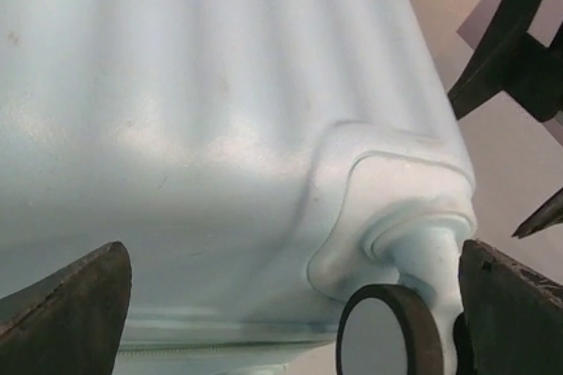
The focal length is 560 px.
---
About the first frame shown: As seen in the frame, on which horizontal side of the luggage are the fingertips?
right
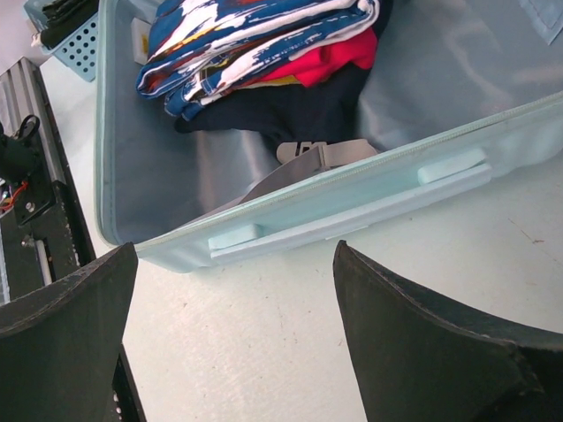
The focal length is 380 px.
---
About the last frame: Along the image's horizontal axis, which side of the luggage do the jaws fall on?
left
